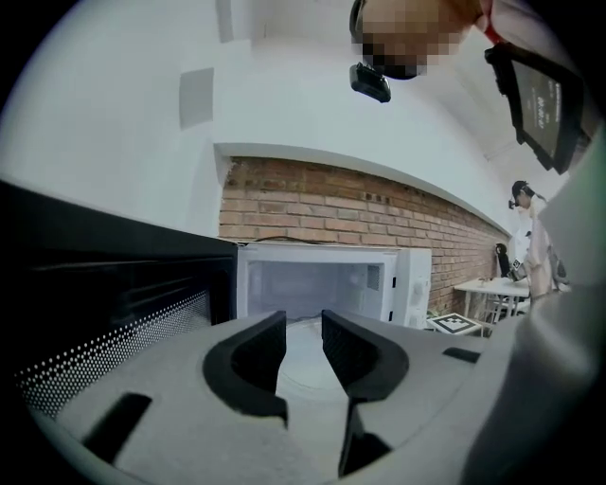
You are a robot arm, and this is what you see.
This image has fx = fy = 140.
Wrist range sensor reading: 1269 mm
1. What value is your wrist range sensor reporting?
1269 mm
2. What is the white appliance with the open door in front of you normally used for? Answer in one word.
Heating
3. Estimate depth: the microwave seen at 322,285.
20.7 inches
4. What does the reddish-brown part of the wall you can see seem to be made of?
It seems to be made of bricks.
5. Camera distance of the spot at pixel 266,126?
18.7 inches
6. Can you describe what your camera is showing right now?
A gripper is held in front of an open microwave in a room with a partly exposed wall, with one person close overhead and another standing by a white table in the background.
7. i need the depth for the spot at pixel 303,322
14.2 inches
